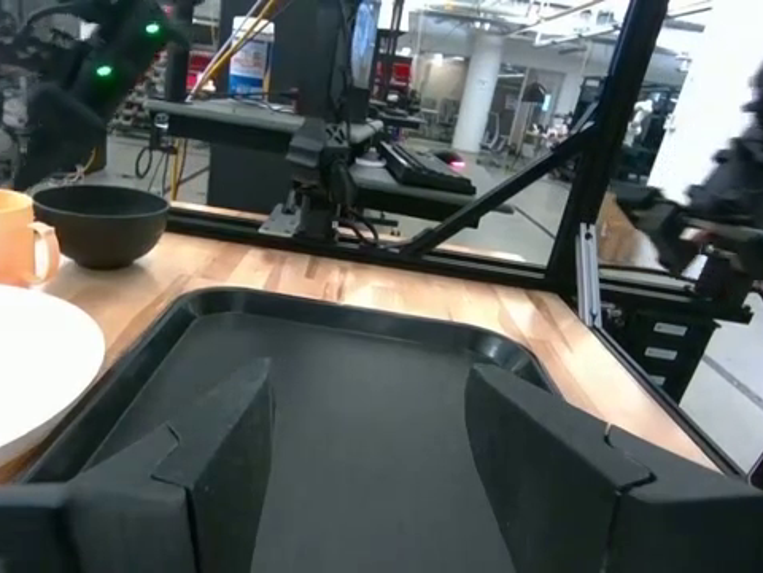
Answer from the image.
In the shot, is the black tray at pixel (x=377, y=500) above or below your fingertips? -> Below
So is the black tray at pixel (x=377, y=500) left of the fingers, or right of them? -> Right
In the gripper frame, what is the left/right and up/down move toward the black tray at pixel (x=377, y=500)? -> Right: 2.6 centimeters, down: 19.9 centimeters
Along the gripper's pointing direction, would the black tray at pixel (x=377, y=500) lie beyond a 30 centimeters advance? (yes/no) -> No
